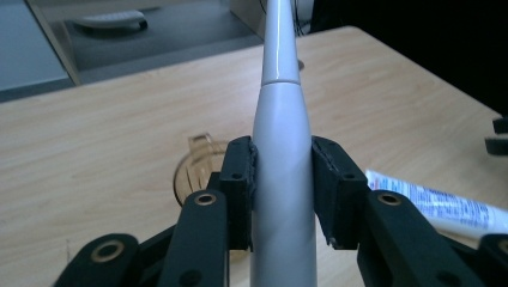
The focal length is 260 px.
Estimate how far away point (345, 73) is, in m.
0.496
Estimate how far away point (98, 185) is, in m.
0.304
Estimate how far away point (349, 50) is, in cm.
55.5
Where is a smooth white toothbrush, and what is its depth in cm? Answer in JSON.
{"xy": [282, 179], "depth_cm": 9.1}
